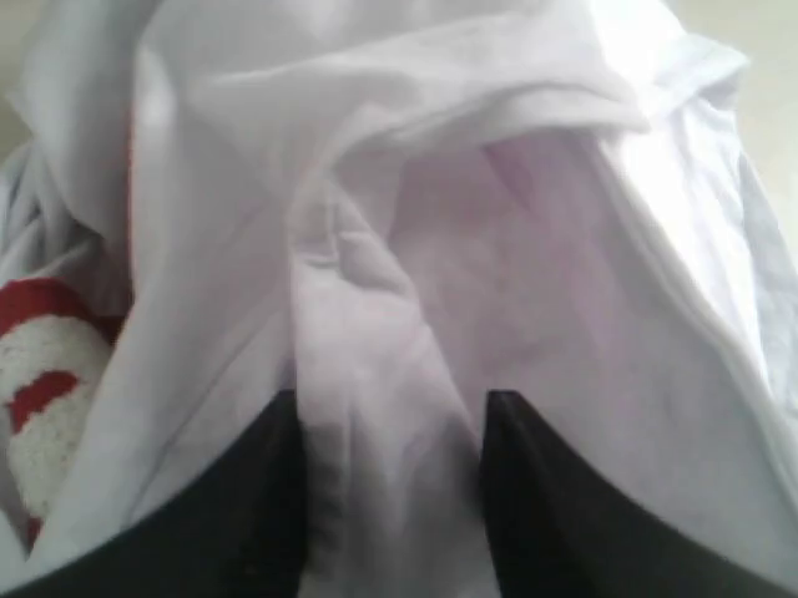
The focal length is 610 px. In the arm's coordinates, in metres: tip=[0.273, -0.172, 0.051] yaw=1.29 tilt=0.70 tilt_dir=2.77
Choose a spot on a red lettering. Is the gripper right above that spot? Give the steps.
Red lettering: pixel (45, 379)
Going straight down, the gripper lands at: (405, 434)
Gap right in the image: about -0.079 m
Gap up in the image: about 0.014 m
Image right, in the arm's axes = (cos(yaw), sin(yaw)) = (cos(1.29), sin(1.29)) = (0.277, 0.961)
Image up, in the arm's axes = (-sin(yaw), cos(yaw)) = (-0.961, 0.277)
Move = gap right * image right + gap up * image up = -0.079 * (0.277, 0.961) + 0.014 * (-0.961, 0.277) = (-0.035, -0.072) m
New position = tip + move = (0.273, -0.172) + (-0.035, -0.072) = (0.238, -0.244) m
Distance to move = sqrt((-0.035)^2 + (-0.072)^2) = 0.080 m
Lined up (within 0.02 m)? 0.080 >= 0.02, so no
